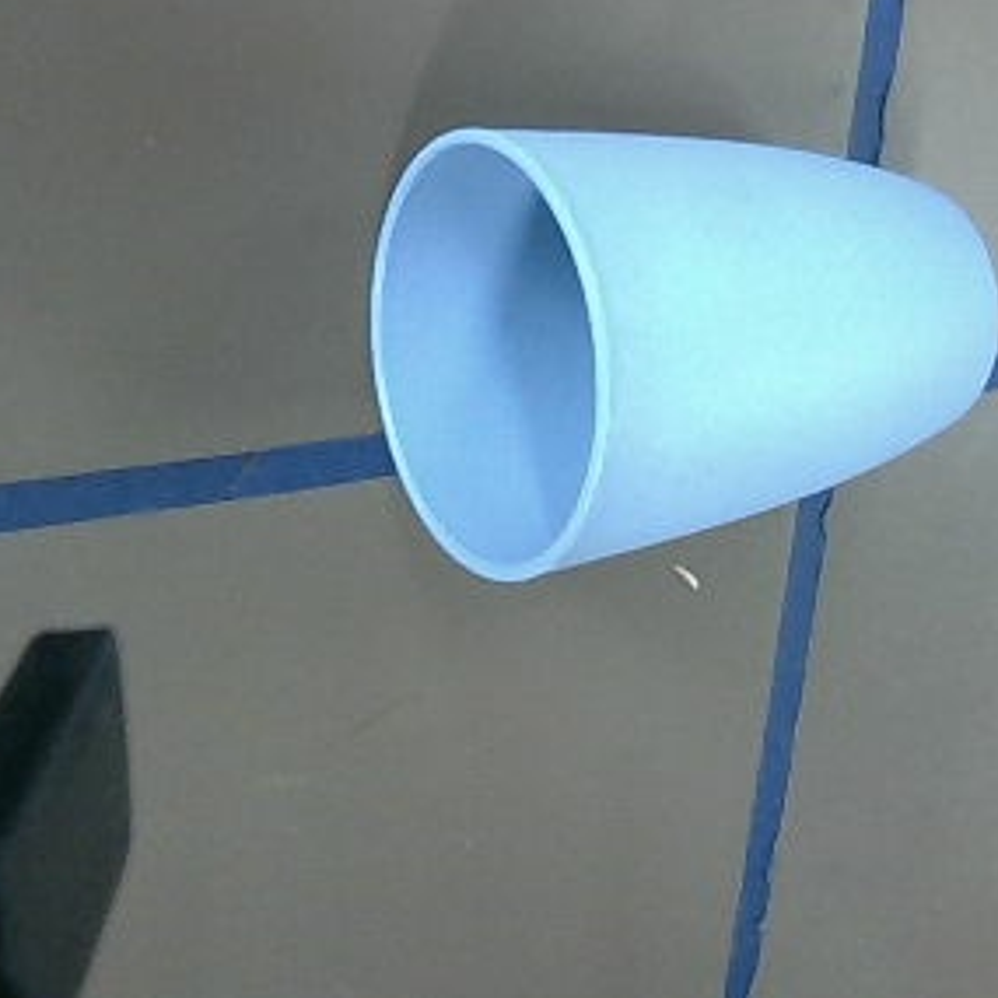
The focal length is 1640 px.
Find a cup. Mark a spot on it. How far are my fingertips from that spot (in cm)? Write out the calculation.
Where the fingertips would meet: at (612, 658), depth ≈ 15.9 cm
Cup: at (649, 337), depth ≈ 26.4 cm
Ahead = object depth - fingertip depth = 26.4 - 15.9 = 10.5 cm
Right of the fingertips ≈ 1.3 cm
Down from the fingertips ≈ -2.6 cm
Total distance = sqrt(ahead^2 + right^2 + down^2) = sqrt(10.5^2 + 1.3^2 + (-2.6)^2) = 10.9 cm
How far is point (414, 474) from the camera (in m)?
0.305
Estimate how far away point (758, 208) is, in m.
0.289
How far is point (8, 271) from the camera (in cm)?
28.8
